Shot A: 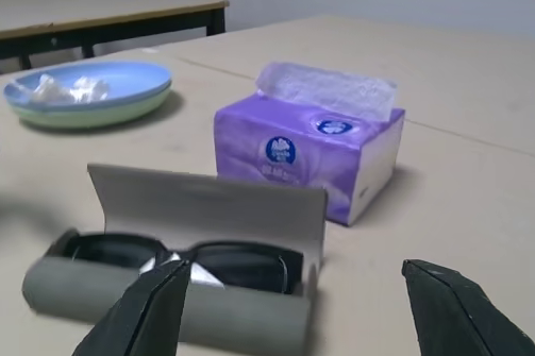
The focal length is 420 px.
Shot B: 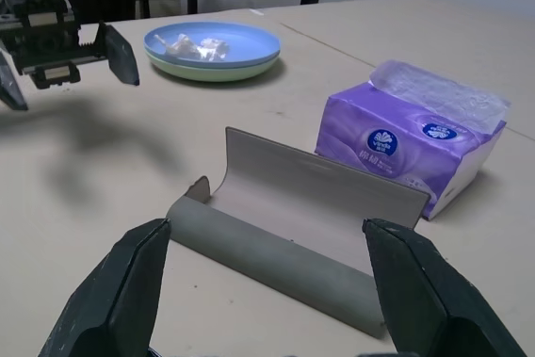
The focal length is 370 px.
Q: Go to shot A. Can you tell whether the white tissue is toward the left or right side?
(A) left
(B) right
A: (B) right
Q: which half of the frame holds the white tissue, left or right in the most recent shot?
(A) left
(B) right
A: (B) right
